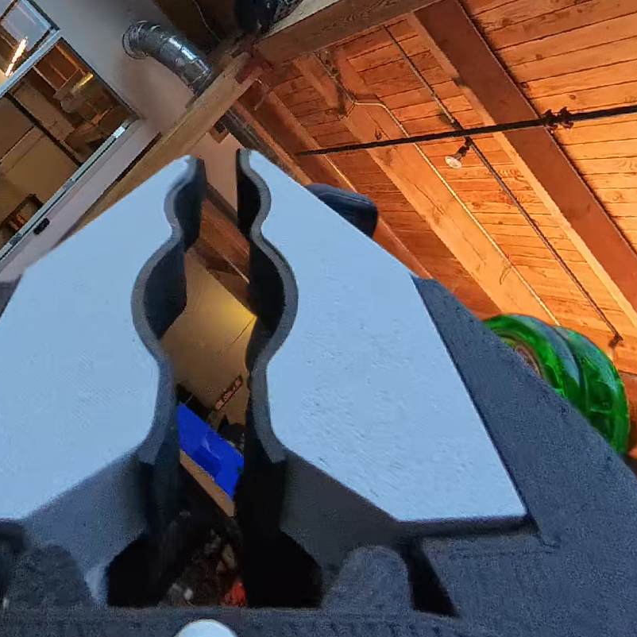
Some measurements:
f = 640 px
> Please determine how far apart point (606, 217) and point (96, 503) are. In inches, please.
Best guess: 189 in.
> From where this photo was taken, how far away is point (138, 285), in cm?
About 9 cm from the camera.
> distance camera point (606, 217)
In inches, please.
Maybe 175 in.
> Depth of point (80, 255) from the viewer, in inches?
That's 4 in.
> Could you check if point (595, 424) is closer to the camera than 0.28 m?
yes
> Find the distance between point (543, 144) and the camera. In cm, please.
It's roughly 405 cm from the lens.
